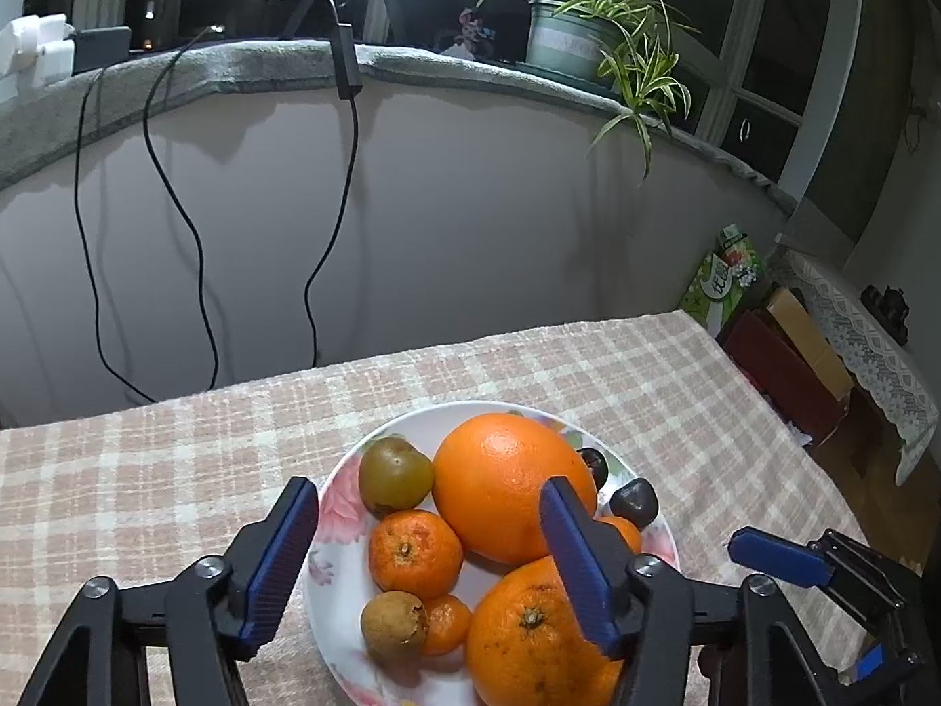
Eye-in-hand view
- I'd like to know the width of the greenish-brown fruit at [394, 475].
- Just about 32 mm.
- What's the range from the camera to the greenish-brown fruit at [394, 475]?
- Its depth is about 165 mm.
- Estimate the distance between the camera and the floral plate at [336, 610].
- Roughly 140 mm.
